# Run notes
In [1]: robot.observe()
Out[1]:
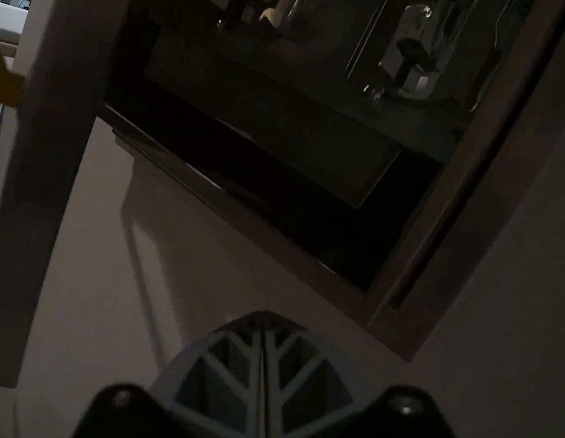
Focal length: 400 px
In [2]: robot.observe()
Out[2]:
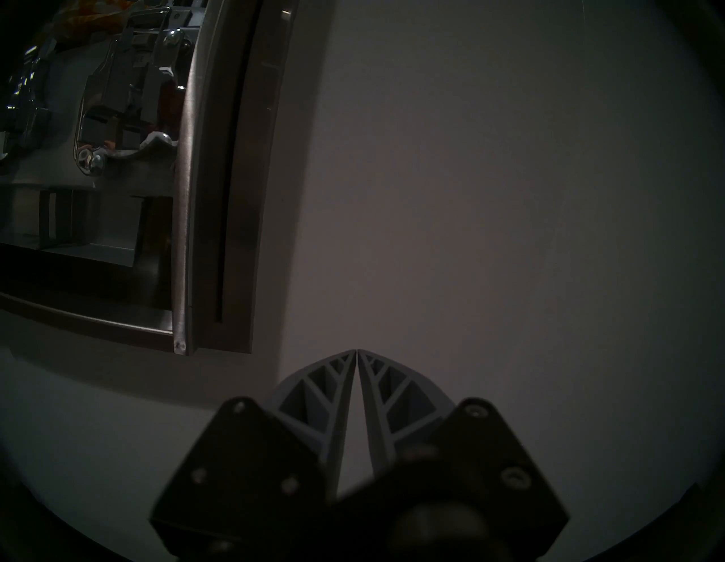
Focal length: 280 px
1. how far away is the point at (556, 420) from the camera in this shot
About 276 mm from the camera.
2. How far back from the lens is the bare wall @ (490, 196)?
About 217 mm from the camera.
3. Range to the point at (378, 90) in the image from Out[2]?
About 192 mm.
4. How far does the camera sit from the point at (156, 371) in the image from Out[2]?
215 mm.
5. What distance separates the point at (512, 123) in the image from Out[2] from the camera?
It's 205 mm away.
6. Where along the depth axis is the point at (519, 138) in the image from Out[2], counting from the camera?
It's 208 mm away.
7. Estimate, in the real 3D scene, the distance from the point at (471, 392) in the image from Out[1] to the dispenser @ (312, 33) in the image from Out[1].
That's roughly 240 mm.
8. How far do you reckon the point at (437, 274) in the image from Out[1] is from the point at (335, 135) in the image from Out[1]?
Roughly 104 mm in a straight line.
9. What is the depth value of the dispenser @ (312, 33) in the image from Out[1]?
The dispenser @ (312, 33) in the image from Out[1] sits about 238 mm away.
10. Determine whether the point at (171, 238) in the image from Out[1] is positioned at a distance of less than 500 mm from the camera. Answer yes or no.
Yes
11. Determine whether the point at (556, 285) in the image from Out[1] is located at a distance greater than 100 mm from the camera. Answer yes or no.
Yes
